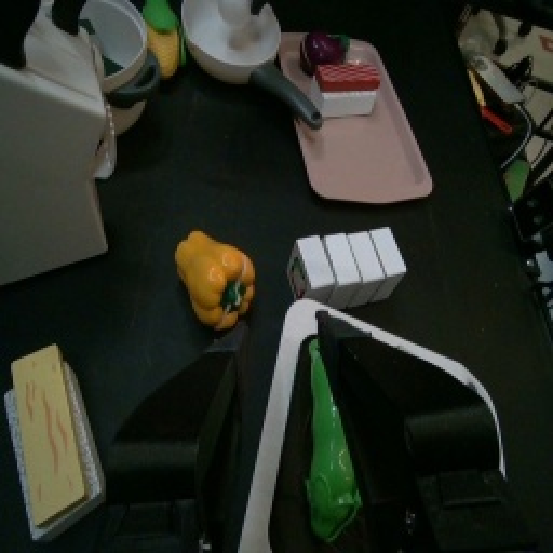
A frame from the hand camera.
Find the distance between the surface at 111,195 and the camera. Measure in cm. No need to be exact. 34 cm
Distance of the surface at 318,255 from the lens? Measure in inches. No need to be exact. 12 in
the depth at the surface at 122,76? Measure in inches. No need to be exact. 13 in
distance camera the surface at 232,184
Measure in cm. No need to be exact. 37 cm
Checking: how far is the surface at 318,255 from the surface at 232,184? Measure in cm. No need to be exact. 13 cm
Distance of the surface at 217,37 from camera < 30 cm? Nope
